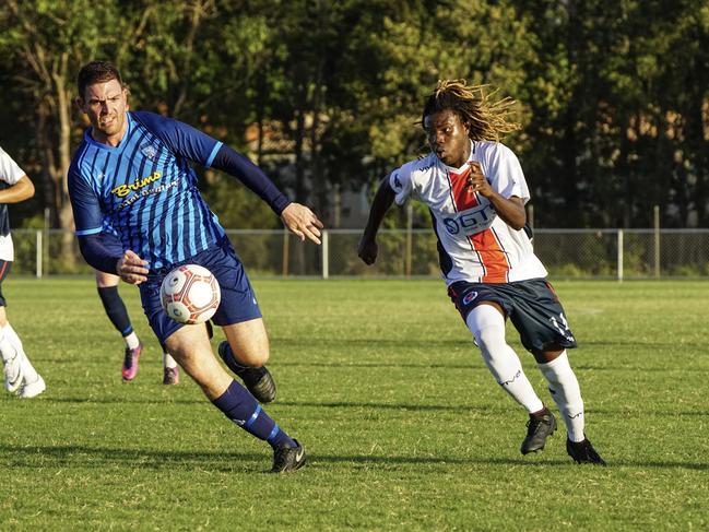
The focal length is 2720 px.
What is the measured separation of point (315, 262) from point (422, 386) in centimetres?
5788

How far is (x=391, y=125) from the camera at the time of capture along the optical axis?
252 ft

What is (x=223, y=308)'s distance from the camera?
45.0 feet

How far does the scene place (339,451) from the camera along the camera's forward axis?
48.3 feet

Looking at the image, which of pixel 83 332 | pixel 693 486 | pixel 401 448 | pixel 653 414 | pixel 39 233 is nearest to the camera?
pixel 693 486

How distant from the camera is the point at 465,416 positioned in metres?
17.7

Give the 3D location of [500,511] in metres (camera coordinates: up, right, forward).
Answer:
(-1.01, 0.60, 11.21)

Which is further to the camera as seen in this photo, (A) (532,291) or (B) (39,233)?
(B) (39,233)

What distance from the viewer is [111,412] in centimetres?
1848

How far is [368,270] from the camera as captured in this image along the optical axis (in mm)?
76562

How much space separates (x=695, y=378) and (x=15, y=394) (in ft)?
19.3

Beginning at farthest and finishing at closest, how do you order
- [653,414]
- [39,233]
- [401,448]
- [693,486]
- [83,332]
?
[39,233], [83,332], [653,414], [401,448], [693,486]

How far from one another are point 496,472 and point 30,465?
7.96 ft

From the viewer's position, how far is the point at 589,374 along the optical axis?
23359 mm

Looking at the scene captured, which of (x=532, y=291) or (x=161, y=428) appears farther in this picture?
(x=161, y=428)

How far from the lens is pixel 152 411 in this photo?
1853 centimetres

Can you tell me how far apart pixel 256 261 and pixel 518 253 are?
61183 millimetres

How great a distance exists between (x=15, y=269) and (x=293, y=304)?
2886 cm

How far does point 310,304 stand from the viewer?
48094mm

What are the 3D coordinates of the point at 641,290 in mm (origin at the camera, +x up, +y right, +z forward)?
(-524, 6262, 59281)

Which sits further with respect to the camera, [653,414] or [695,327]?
[695,327]

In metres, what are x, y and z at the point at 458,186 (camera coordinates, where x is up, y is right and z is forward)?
(0.41, 0.54, 14.04)

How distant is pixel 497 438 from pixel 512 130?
6.65 ft
